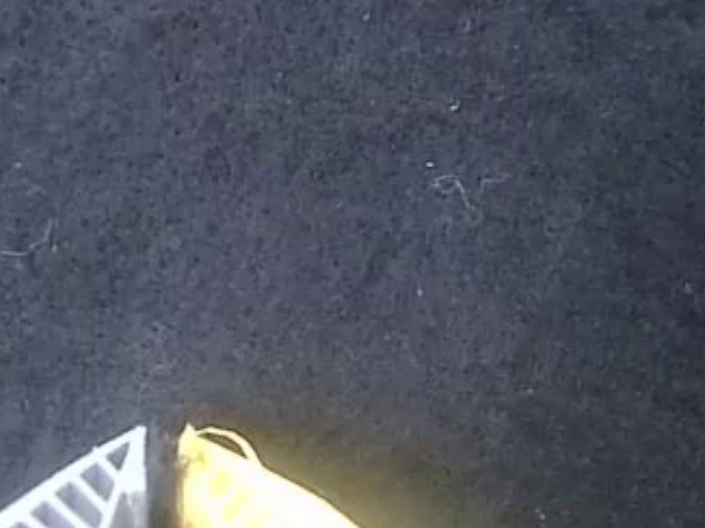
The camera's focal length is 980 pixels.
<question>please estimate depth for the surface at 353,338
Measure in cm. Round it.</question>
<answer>Close to 15 centimetres.</answer>
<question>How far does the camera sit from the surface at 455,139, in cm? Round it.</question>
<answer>Its depth is about 16 centimetres.</answer>
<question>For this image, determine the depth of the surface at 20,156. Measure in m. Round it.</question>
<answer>Roughly 0.15 metres.</answer>
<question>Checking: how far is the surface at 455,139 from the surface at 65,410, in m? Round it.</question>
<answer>About 0.07 metres, straight-line.</answer>
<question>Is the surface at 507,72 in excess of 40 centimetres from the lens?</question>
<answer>No.</answer>
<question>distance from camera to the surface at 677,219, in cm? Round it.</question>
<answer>That's 16 centimetres.</answer>
